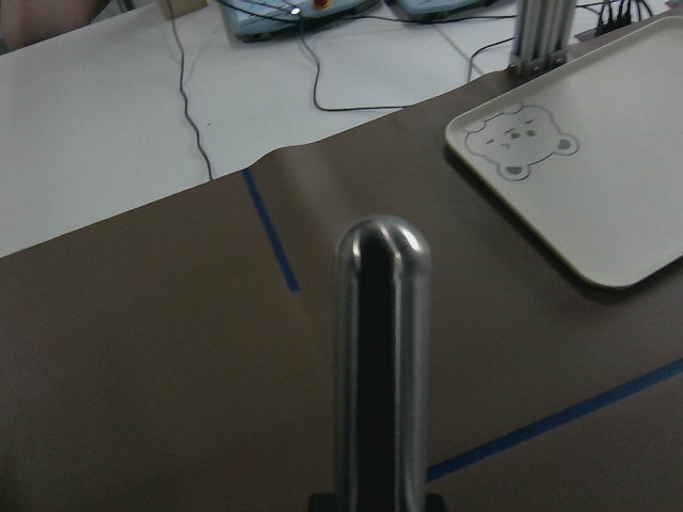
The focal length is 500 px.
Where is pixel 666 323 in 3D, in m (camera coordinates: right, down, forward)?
(0.283, 0.057, 0.432)

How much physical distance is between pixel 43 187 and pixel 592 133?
80.6 cm

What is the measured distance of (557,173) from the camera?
0.53 metres

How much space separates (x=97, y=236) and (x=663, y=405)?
0.59 meters

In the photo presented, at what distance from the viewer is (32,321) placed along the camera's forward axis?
52.3 cm

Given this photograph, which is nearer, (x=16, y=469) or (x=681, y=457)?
(x=681, y=457)

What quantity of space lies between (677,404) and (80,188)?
824mm

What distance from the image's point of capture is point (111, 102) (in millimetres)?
907

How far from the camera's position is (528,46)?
59.5cm

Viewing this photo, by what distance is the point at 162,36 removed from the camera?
1008mm

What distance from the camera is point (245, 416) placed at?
43.7cm

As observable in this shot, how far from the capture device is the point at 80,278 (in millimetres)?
545

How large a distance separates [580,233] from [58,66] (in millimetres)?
1023

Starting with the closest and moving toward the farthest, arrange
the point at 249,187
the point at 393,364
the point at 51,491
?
the point at 393,364 < the point at 51,491 < the point at 249,187

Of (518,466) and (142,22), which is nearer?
(518,466)

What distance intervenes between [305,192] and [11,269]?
13.72 inches

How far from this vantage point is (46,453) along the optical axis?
0.44 metres

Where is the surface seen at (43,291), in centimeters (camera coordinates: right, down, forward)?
(-32.7, 3.6, 54.3)

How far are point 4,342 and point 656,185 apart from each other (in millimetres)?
693

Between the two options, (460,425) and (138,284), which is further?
(138,284)

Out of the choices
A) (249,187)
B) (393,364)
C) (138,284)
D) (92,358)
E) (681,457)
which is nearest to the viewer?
(393,364)

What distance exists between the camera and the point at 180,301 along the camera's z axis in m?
0.51

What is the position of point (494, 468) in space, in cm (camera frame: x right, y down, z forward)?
(12.0, 16.5, 38.9)
